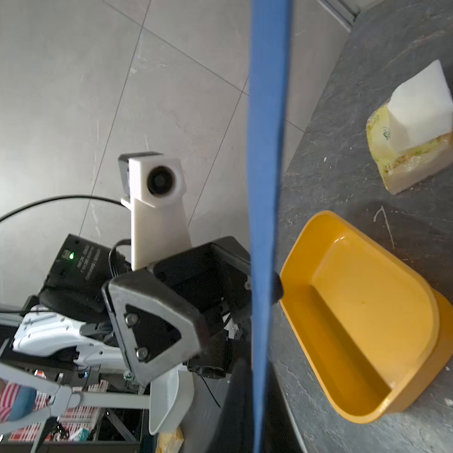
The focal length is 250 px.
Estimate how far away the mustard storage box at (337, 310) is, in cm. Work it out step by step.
True size ≈ 24.9 cm
Edges: (283, 266), (429, 384)
Size in the image = √((429 - 283)² + (384 - 266)²) = 188 px
Distance from the camera = focal length × true size / size in the image = 250 × 24.9 / 188 = 33.1 cm
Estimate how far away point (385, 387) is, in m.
0.300
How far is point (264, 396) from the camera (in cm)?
7.6
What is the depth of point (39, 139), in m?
0.569
